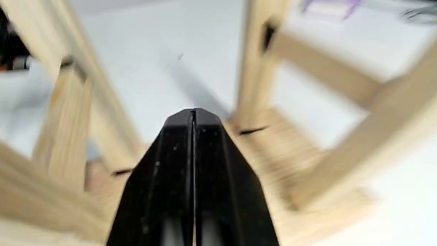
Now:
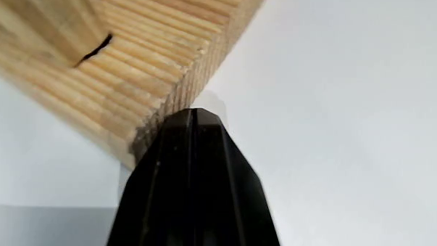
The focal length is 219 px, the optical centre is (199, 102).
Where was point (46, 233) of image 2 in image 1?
out of view
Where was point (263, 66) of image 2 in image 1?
out of view
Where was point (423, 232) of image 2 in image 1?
out of view
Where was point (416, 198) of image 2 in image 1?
out of view
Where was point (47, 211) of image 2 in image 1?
out of view
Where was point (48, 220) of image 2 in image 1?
out of view
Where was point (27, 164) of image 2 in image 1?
out of view
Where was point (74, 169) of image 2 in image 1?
out of view
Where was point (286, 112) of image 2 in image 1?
out of view
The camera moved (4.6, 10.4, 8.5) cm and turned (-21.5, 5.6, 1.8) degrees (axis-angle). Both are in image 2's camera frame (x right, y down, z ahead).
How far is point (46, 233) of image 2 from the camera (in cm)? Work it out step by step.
Match in image 1: out of view, so can't triangulate
Estimated depth: about 8.2 cm
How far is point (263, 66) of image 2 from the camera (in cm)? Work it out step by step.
Match in image 1: out of view, so can't triangulate
Estimated depth: about 11.8 cm
